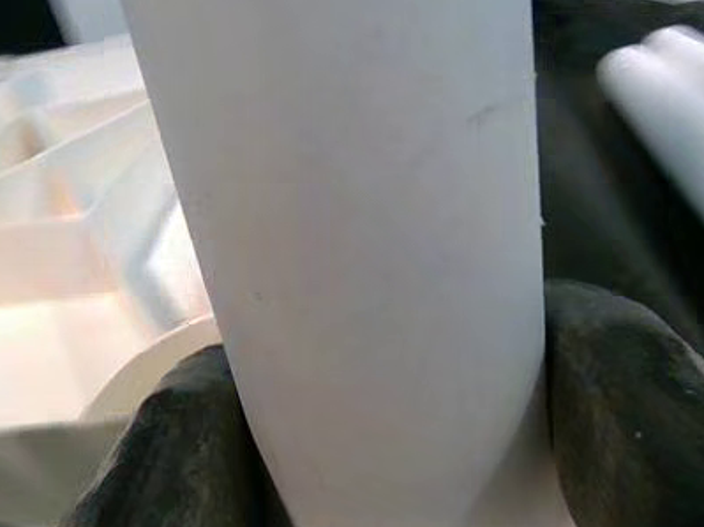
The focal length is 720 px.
Operator: At what distance from the camera does pixel (646, 339) appear? Answer in centimetres. Reply in plain English.
Robot: I'd estimate 7.6 cm.
Operator: From the camera, how far is pixel (284, 496)? Answer in centimetres. Reply in plain English.
Robot: Roughly 7.6 cm.
Operator: Pixel (311, 513) is how far from the camera? Answer in centimetres. Reply in plain English.
Robot: The camera is 7.5 cm from pixel (311, 513).
Operator: Is pixel (494, 230) more than 3 cm from where the picture was taken? (yes/no)
Robot: Yes
Operator: In this picture, how far from the camera is pixel (313, 279)? Answer in centimetres. Reply in plain English.
Robot: 6.3 cm.
Operator: Please give distance of pixel (539, 390) from pixel (494, 230). Answer in centimetres. Reply in plain English.
Robot: The distance is about 2.0 cm.
